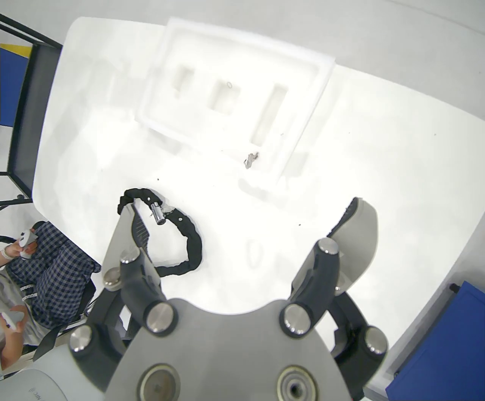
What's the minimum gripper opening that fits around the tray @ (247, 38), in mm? 196mm
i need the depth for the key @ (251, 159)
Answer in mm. 296mm
